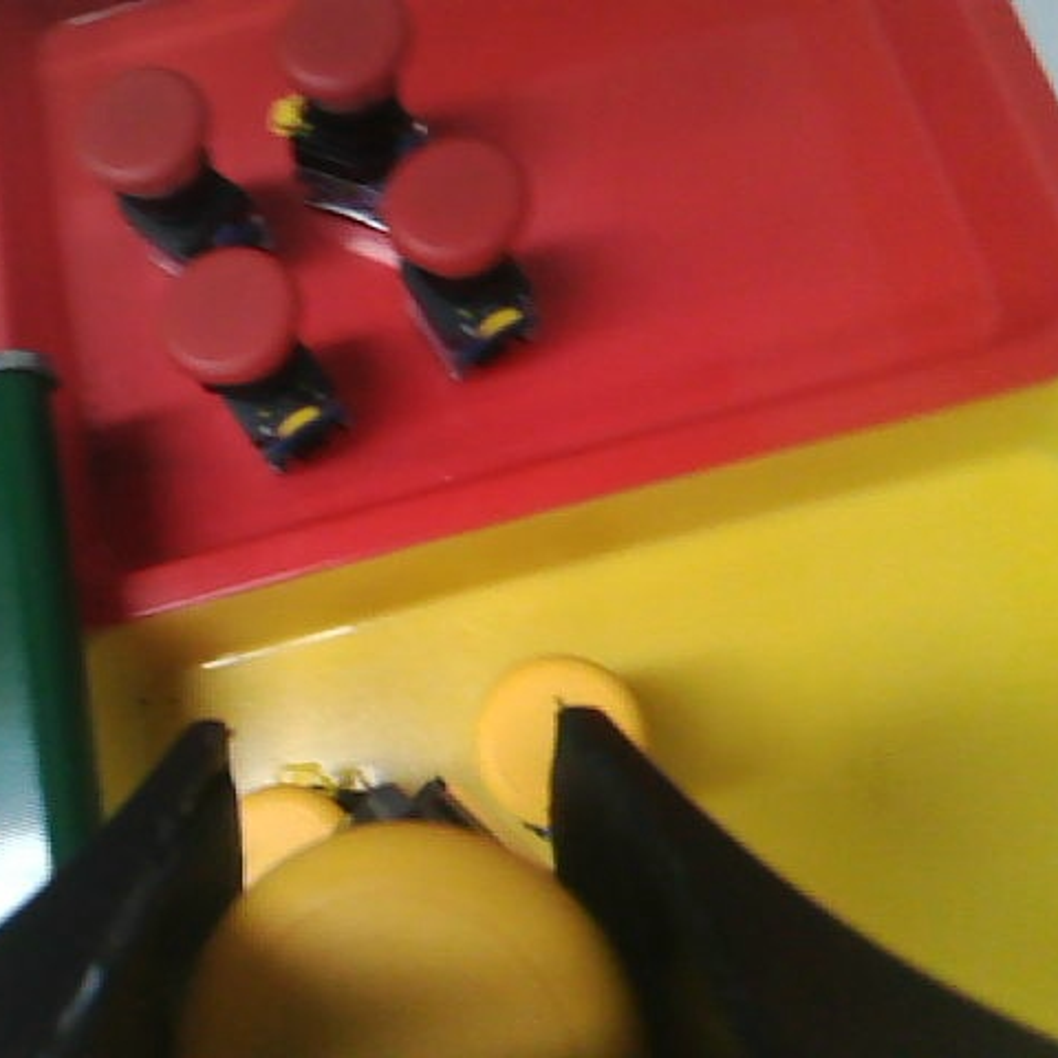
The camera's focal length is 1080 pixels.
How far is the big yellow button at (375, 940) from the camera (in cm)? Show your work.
Physical span ~ 3.1 cm
Endpoints: (212, 940), (602, 940)
Span in pixels = 602 - 212 = 390 px
Distance = focal length * physical span / span in pixels = 1080 * 3.1 / 390 = 8.6 cm
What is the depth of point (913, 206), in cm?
34.6
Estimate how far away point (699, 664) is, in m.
0.314
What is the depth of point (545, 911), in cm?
8.4
